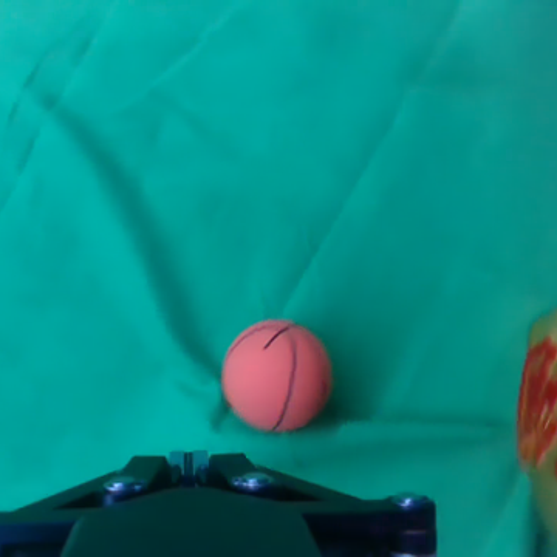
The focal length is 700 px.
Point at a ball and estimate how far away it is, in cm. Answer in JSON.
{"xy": [277, 379], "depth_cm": 36.6}
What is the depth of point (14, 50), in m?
0.421
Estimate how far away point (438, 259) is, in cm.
41.6
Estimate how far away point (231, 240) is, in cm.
41.8
